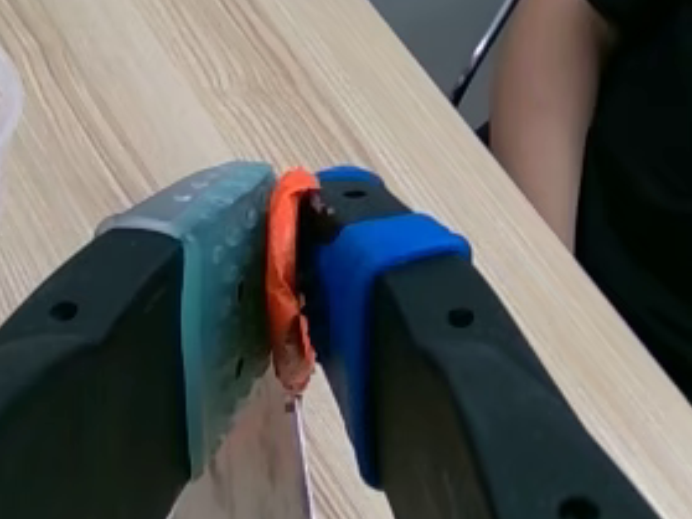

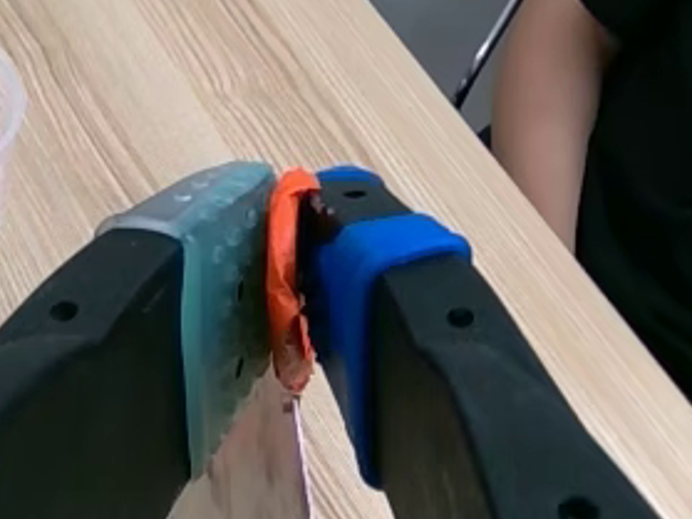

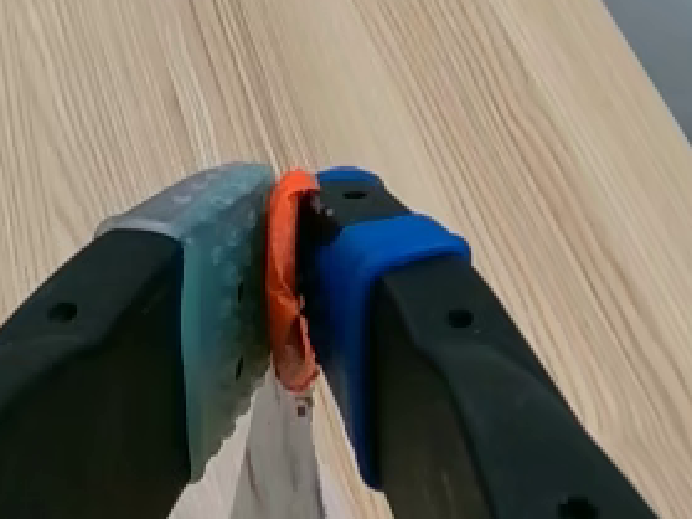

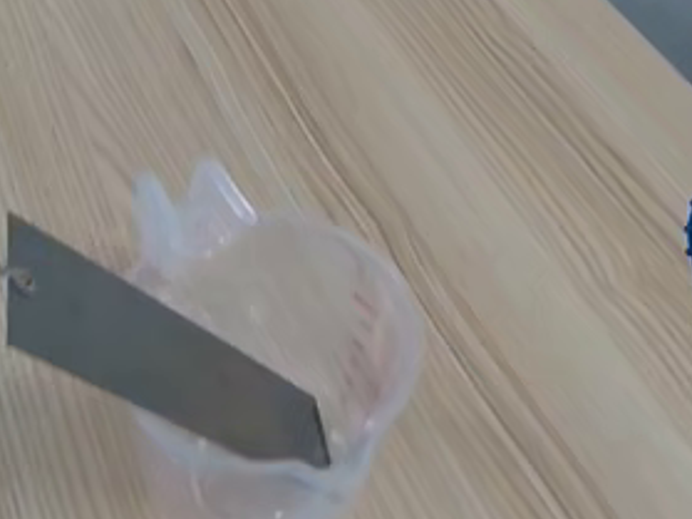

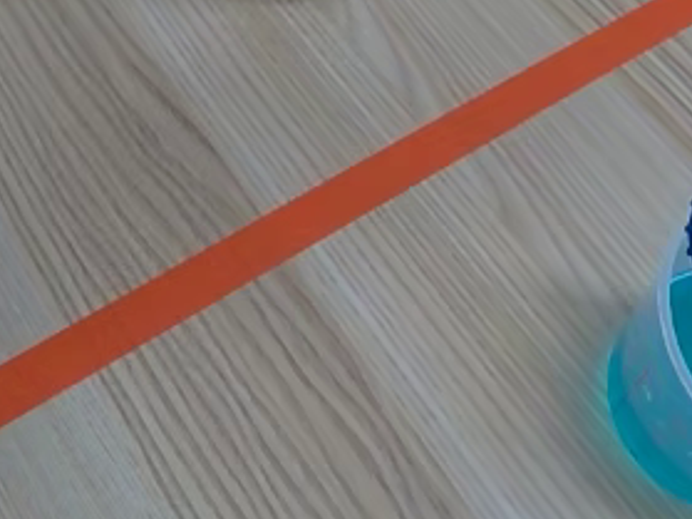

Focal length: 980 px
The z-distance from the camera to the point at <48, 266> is 356 mm.
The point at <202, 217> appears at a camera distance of 366 mm.
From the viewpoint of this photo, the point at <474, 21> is 411 mm away.
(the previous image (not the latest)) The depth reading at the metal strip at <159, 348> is 291 mm.
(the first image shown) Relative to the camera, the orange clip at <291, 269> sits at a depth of 124 mm.
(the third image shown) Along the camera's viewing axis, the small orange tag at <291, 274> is 124 mm out.
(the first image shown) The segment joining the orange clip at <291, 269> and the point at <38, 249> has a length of 388 mm.
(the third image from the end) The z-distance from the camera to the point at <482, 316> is 91 mm.
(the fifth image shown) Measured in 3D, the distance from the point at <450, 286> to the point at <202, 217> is 96 mm.
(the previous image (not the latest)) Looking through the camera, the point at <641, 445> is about 382 mm away.
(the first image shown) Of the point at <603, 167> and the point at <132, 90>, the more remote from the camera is the point at <603, 167>.
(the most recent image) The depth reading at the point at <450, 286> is 358 mm.
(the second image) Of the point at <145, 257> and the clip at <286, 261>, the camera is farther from the clip at <286, 261>.
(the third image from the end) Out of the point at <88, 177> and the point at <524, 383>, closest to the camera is the point at <524, 383>.
